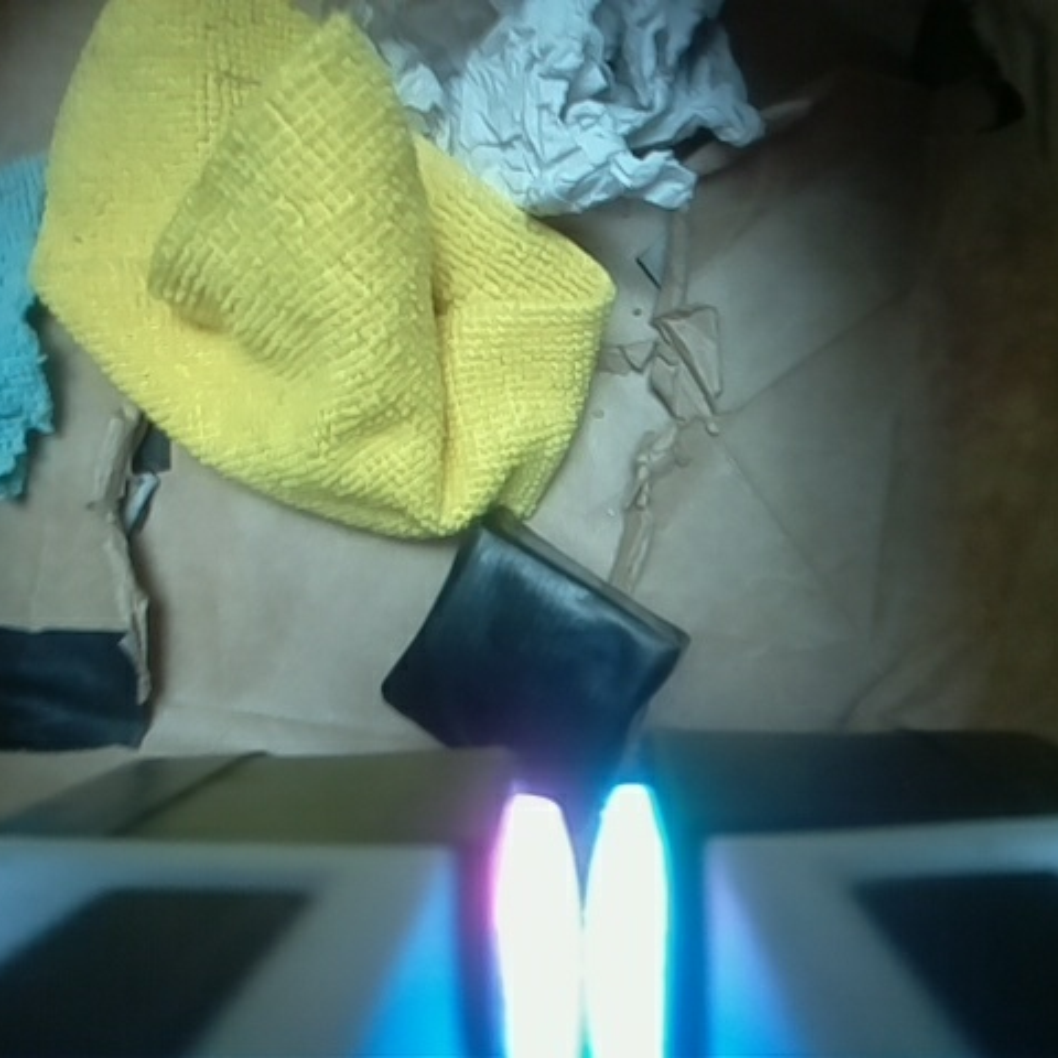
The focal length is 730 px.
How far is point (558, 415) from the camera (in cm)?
13.9
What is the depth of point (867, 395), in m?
0.150
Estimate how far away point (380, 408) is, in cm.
11.8
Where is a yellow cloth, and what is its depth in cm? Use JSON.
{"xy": [355, 331], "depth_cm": 10.9}
